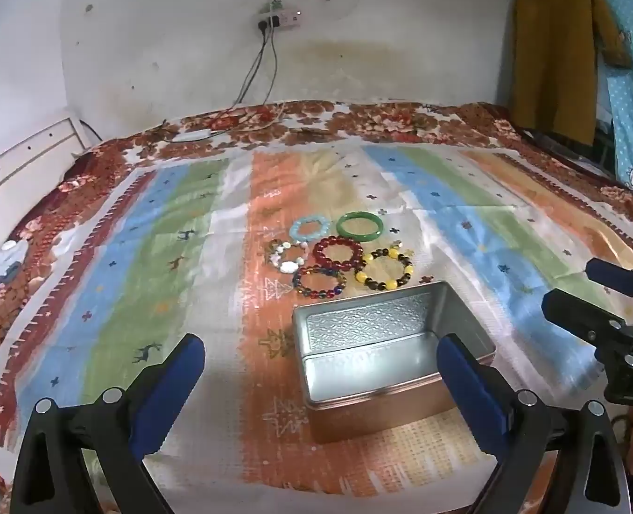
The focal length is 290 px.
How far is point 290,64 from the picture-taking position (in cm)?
94.3

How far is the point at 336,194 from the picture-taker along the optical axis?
0.540 m

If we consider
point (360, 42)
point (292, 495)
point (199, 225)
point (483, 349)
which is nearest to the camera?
point (292, 495)

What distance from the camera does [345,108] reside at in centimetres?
100.8

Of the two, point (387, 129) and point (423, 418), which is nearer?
point (423, 418)

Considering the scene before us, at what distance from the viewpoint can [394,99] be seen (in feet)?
3.569

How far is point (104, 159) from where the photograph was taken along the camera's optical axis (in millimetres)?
793

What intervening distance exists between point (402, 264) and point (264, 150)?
57.4 cm

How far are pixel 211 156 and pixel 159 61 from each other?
1.905 ft

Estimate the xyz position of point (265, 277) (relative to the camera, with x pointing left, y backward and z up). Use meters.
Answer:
(0.064, -0.358, -0.026)

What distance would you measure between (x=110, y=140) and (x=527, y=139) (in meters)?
1.755

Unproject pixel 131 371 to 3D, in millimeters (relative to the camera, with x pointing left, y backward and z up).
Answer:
(187, -229, -115)

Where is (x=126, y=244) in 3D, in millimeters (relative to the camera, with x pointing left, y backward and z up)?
(334, -424, 21)

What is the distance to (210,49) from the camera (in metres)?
0.844

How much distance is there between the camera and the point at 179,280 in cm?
34.9

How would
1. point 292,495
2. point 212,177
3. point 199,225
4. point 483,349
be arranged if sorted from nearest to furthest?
point 292,495, point 483,349, point 199,225, point 212,177

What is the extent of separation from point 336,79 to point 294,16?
12.74 inches

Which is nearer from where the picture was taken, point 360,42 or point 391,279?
point 391,279

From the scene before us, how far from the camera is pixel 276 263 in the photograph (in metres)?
0.379

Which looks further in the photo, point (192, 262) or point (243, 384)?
point (192, 262)

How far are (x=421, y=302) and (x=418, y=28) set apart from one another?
124.7 centimetres

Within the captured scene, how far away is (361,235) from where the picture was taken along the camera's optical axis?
0.421m

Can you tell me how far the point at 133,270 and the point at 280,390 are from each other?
0.969ft
